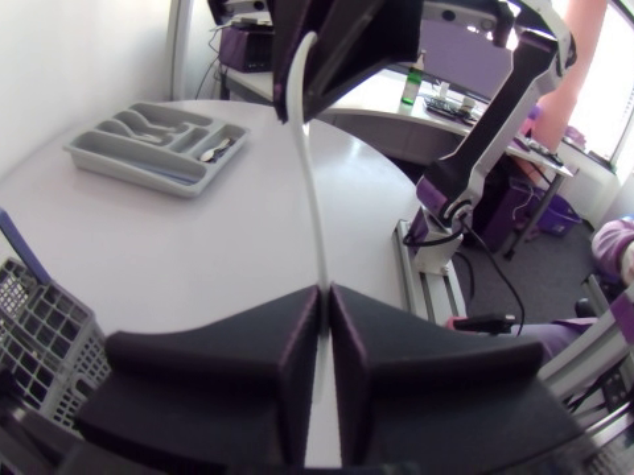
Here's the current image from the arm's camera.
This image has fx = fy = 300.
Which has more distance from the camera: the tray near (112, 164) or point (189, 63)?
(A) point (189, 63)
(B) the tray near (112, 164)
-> A
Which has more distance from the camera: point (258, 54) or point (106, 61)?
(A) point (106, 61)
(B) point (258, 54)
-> B
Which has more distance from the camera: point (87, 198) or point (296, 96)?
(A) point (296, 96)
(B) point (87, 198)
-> B
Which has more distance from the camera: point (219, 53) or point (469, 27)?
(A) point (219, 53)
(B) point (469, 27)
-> A
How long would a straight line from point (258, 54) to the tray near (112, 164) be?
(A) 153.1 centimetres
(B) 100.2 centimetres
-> B
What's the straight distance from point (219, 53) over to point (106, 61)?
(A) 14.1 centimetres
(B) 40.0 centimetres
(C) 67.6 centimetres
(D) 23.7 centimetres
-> C
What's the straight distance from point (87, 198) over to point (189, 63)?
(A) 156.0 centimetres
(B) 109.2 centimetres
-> B
